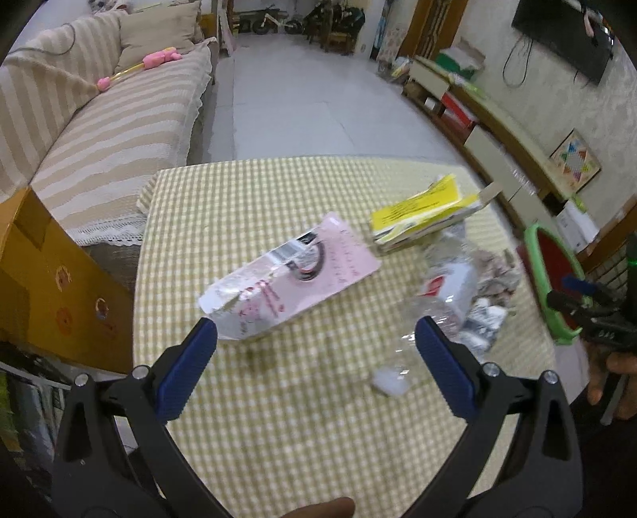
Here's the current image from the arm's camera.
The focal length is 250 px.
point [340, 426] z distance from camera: 17.6 cm
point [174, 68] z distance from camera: 69.3 cm
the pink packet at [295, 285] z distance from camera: 18.1 cm
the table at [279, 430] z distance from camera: 16.6 cm
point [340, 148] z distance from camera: 113.0 cm
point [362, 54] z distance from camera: 235.4 cm
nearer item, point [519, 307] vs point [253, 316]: point [253, 316]
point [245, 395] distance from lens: 17.9 cm
